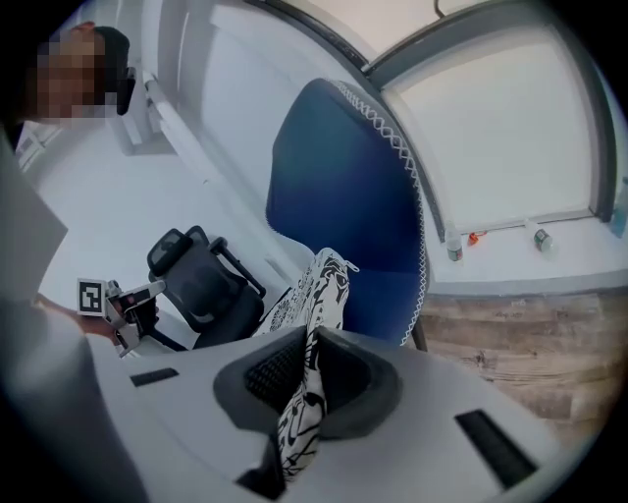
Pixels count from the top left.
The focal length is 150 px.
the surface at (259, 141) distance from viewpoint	55.7 centimetres
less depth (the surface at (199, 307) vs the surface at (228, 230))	the surface at (199, 307)
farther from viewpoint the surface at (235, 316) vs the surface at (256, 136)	the surface at (235, 316)
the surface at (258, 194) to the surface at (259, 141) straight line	34.3 centimetres
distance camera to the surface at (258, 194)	85.5 centimetres
